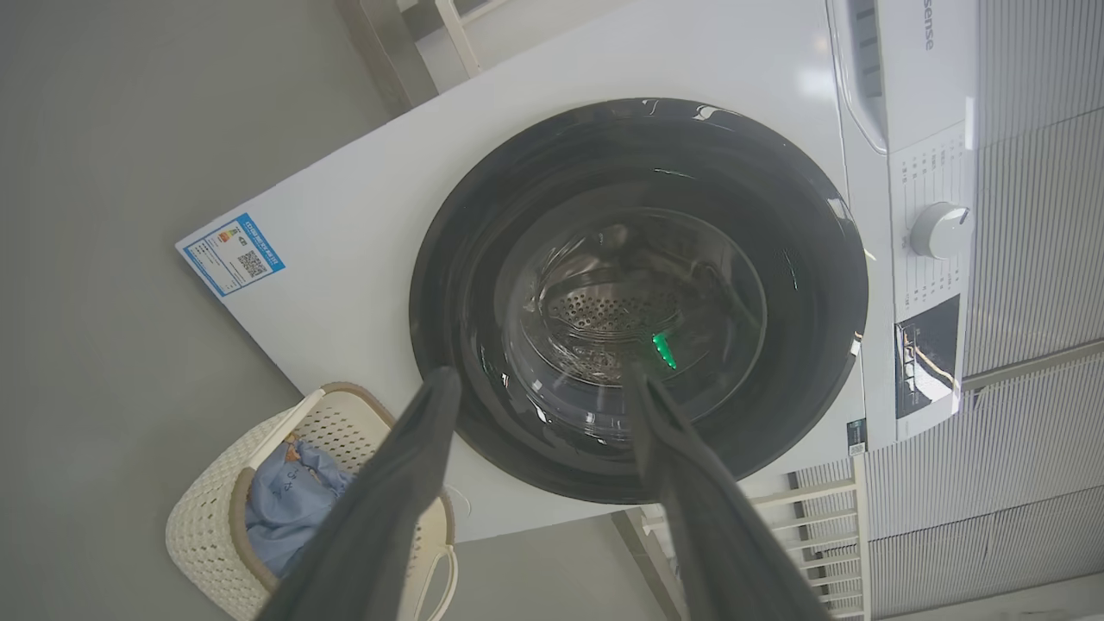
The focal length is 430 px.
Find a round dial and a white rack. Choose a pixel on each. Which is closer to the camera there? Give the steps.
Round dial: pixel (940, 231), depth ~ 41.0 cm
White rack: pixel (828, 534), depth ~ 179.2 cm
Depths: 41.0 < 179.2
Answer: round dial
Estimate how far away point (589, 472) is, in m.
0.561
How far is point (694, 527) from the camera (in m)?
0.067
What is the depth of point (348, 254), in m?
0.456
